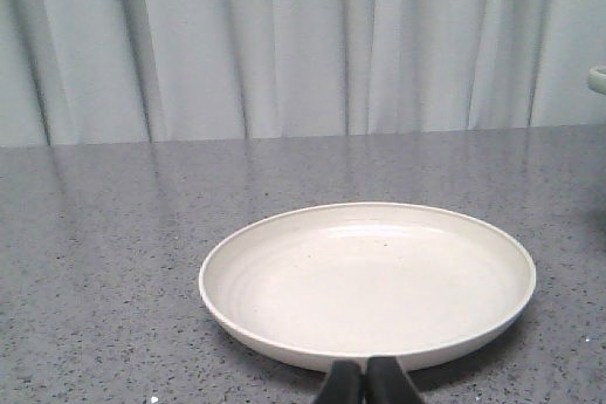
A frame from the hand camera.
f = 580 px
How far ahead of the fingertips, in the direction they point, is the white plate?
a: 12.7cm b: 43.7cm c: 23.6cm
=> c
Does the ray from the fingers go within 4cm of the white plate?
a: No b: Yes
=> a
